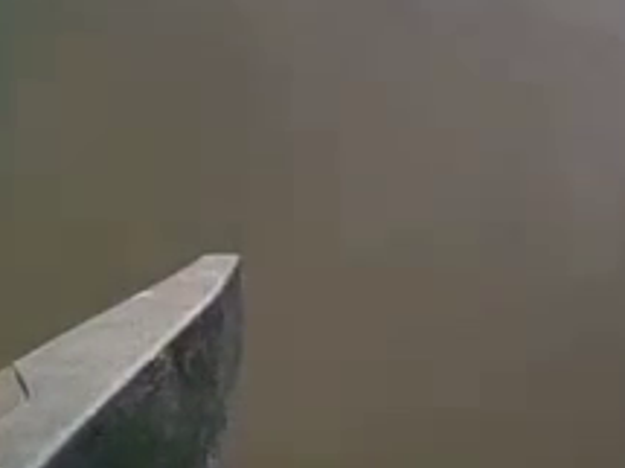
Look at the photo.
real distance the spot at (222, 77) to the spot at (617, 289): 5 in
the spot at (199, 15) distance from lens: 12 in
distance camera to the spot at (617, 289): 10 in
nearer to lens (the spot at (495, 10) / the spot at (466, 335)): the spot at (466, 335)
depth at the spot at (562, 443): 10 in
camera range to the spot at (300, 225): 11 in
